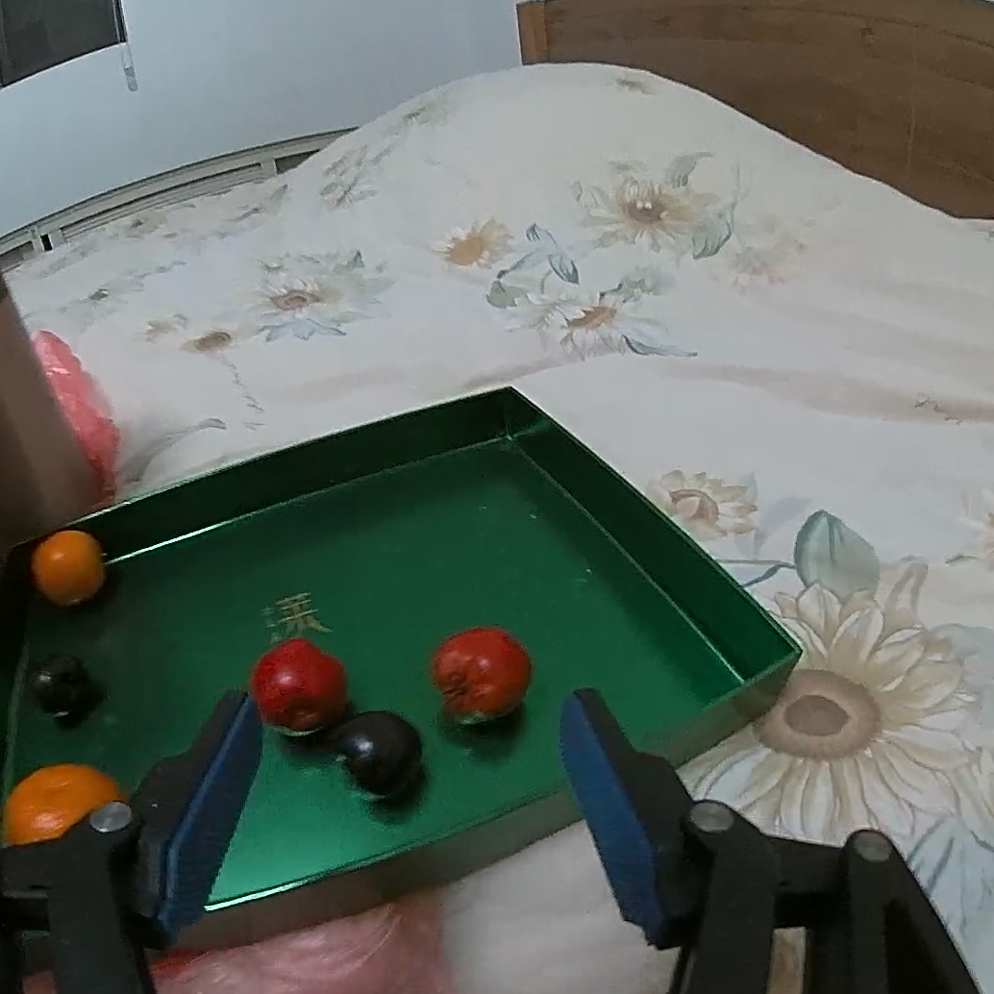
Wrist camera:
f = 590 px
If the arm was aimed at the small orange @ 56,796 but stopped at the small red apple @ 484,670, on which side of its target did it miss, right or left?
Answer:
right
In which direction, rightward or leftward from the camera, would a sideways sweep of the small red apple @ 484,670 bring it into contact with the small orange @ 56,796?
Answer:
leftward
